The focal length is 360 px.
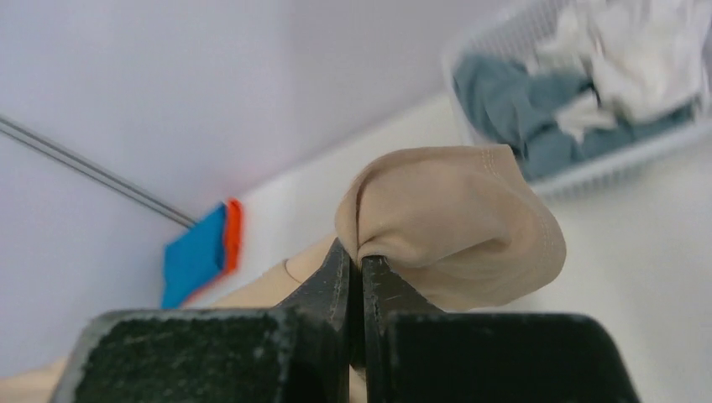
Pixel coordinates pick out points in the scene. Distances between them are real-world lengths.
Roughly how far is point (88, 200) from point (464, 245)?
1046 mm

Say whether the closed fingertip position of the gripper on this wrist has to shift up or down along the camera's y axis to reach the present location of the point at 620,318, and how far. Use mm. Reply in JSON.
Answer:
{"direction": "down", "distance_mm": 103}

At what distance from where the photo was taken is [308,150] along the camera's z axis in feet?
2.844

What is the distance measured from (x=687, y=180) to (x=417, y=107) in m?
0.460

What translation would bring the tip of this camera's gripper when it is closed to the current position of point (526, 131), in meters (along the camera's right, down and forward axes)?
(0.189, -0.098, 0.256)

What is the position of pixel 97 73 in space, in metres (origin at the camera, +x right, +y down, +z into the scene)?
(-0.517, -0.257, 0.707)

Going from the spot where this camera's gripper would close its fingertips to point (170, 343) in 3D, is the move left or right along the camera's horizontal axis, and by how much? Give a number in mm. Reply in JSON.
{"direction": "left", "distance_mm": 17}

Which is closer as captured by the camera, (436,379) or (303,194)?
(436,379)

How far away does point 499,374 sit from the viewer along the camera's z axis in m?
0.031

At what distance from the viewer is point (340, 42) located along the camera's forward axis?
0.656m

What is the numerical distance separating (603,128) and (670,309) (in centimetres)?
20.0

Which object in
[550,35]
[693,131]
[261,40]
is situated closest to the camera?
[693,131]

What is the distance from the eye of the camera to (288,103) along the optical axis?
76.0cm

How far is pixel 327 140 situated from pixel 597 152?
562 millimetres

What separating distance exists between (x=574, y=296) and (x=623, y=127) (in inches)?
7.81

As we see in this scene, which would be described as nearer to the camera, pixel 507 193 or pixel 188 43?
pixel 507 193

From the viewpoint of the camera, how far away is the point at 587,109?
16.15 inches

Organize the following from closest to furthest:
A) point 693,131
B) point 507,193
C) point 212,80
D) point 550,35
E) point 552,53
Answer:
point 507,193
point 693,131
point 552,53
point 550,35
point 212,80

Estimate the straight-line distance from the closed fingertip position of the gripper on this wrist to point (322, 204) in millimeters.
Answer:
621

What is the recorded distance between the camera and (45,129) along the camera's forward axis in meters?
0.822

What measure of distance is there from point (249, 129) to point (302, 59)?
0.735 ft

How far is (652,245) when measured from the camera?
38.7cm

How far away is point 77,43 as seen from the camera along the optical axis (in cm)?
65.5

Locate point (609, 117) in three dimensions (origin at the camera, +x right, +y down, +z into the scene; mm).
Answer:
(283, -97, 403)

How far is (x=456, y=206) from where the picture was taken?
145 millimetres

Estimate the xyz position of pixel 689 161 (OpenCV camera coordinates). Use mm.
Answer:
(377, -47, 408)

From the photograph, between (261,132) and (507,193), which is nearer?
(507,193)
